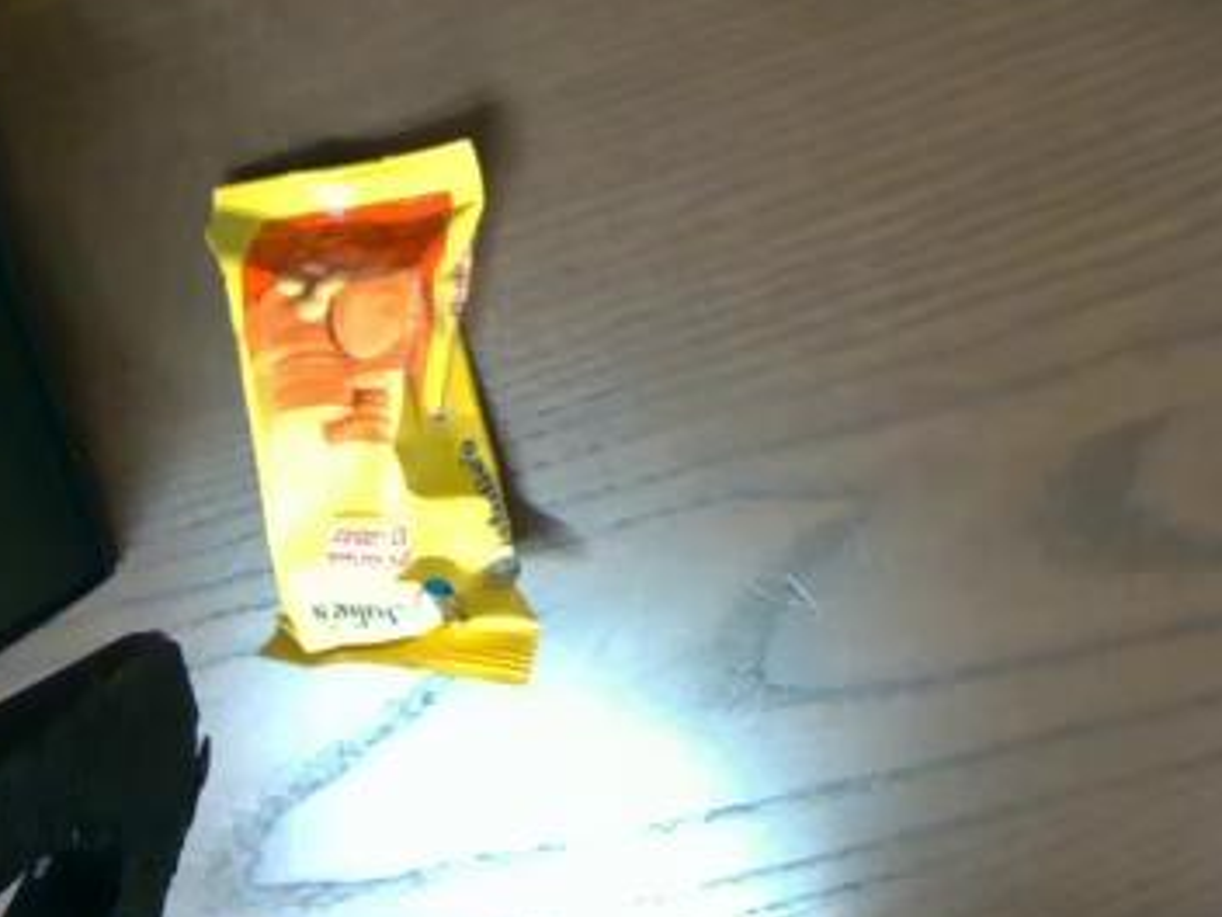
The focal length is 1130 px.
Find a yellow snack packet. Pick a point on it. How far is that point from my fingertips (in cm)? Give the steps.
Where the fingertips would meet: at (719, 718), depth ≈ 9.5 cm
Yellow snack packet: at (341, 241), depth ≈ 24.8 cm
Forward = object depth − fingertip depth = 24.8 − 9.5 = 15.3 cm
Right of the fingertips ≈ -8.4 cm
Down from the fingertips ≈ -4.9 cm
Straight-line distance = √(forward² + right² + down²) = √(15.3² + (-8.4)² + (-4.9)²) = 18.1 cm
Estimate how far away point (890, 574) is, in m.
0.28
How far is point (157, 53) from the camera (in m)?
0.26
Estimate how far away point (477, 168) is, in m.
0.25
